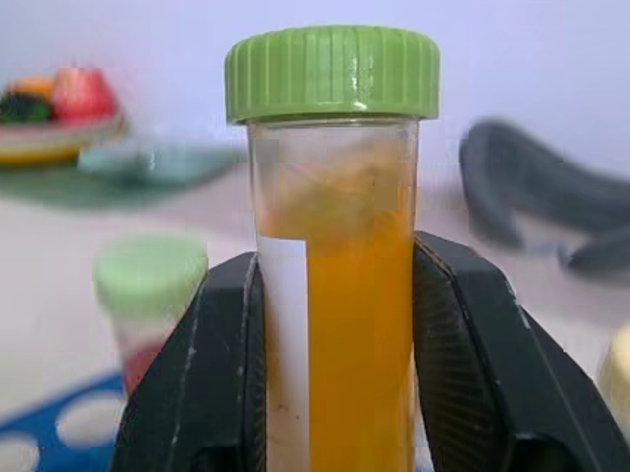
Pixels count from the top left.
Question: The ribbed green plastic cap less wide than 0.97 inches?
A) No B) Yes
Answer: B)

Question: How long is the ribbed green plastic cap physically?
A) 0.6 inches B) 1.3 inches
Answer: B)

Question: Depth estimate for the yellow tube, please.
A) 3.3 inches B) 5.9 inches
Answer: A)

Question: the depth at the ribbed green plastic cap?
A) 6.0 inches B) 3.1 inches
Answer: B)

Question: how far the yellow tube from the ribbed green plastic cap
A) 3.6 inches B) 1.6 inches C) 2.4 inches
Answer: B)

